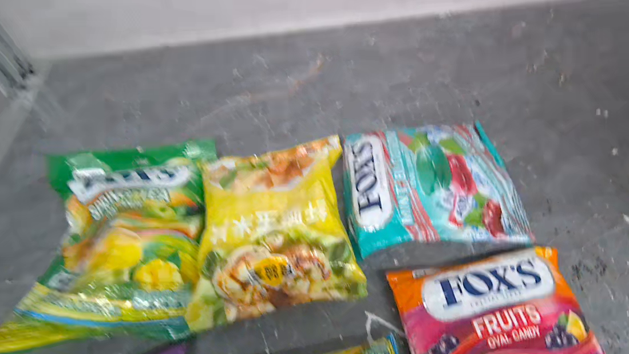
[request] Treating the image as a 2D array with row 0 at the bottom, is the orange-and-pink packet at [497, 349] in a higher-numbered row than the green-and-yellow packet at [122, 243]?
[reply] No
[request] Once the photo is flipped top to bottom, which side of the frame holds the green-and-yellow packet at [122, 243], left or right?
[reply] Left
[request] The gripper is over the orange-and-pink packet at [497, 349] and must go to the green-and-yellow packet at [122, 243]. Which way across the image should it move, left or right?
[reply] Left
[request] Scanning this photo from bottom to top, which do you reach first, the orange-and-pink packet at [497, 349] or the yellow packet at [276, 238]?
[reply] The orange-and-pink packet
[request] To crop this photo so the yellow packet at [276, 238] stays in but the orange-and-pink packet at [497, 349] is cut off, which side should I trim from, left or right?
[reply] Right
